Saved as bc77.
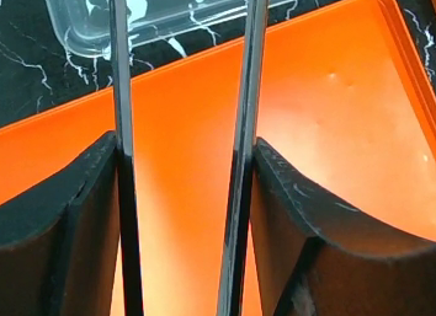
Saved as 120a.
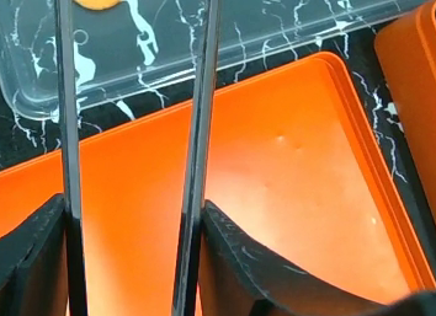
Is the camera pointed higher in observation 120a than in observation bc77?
yes
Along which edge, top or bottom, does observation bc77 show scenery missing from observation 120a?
bottom
